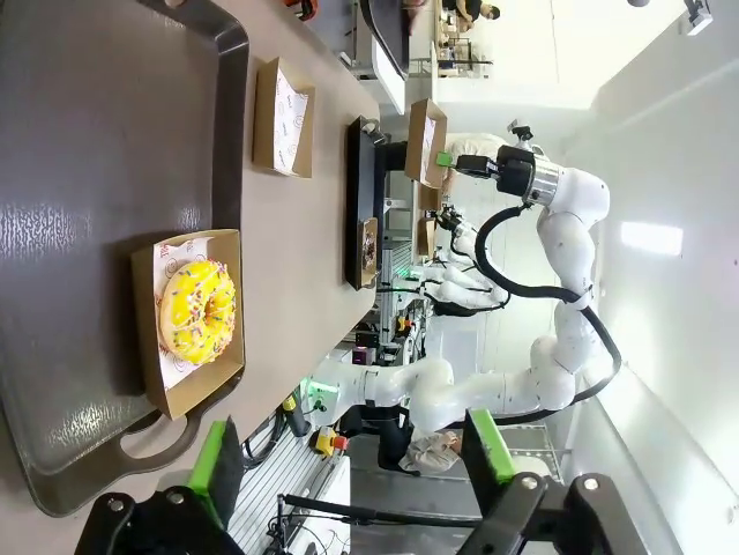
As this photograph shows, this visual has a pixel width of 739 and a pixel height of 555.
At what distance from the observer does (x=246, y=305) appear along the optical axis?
0.51 m

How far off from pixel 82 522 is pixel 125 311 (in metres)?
0.17

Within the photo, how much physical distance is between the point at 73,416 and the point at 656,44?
129.03 inches

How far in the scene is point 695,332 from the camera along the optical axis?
177.1 centimetres

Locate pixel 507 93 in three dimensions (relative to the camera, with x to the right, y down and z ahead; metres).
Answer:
(1.417, -1.876, 3.619)

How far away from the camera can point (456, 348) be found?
9.186 ft

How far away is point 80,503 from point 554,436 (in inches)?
179.91

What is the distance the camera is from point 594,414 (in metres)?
3.08

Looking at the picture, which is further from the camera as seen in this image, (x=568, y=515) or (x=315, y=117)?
(x=315, y=117)

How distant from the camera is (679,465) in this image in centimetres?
168.4

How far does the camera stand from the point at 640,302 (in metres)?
2.50

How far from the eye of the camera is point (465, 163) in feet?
2.38

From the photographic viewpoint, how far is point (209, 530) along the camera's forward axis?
0.263ft

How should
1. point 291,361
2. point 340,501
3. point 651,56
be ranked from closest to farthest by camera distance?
1. point 291,361
2. point 340,501
3. point 651,56

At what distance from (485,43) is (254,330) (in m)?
4.13

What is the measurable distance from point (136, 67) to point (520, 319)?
4.20 m

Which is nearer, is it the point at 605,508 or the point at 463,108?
the point at 605,508

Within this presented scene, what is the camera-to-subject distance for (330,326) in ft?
2.82

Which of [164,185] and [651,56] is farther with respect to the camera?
[651,56]

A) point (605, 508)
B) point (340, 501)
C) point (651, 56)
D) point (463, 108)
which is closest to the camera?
point (605, 508)

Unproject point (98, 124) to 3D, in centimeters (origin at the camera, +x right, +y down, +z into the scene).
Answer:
(-19.2, -11.8, 24.8)

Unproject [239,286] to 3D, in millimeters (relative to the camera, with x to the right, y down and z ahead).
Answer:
(-125, 0, 417)

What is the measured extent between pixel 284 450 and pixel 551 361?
26.23 inches
